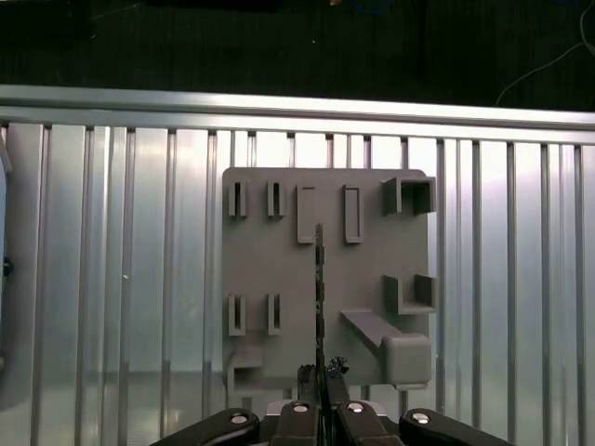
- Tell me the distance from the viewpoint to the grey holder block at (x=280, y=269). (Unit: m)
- Around 0.362 meters.
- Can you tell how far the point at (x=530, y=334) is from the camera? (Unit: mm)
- About 389 millimeters.
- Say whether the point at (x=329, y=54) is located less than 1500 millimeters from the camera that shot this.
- yes
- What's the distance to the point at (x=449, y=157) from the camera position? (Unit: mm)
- The depth is 388 millimeters.
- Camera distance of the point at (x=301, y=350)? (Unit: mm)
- Depth: 361 millimeters.
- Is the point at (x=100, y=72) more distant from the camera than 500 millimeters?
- yes
